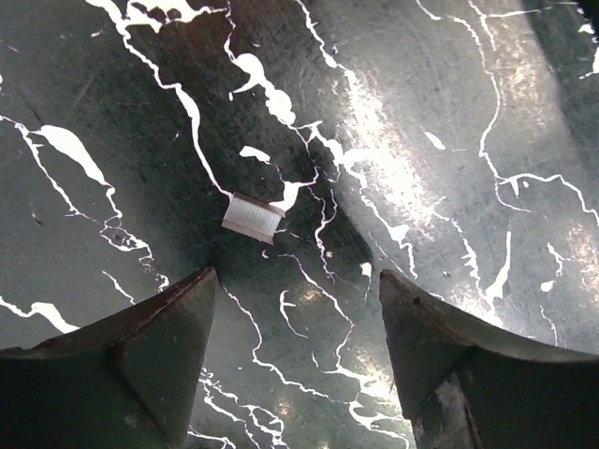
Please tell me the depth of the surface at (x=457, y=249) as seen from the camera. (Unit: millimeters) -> 160
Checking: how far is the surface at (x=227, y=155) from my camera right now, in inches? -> 5
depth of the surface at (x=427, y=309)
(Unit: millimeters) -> 98
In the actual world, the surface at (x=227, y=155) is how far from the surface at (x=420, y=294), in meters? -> 0.08
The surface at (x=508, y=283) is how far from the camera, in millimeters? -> 170
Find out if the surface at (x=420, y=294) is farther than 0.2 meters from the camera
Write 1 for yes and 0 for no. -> 0
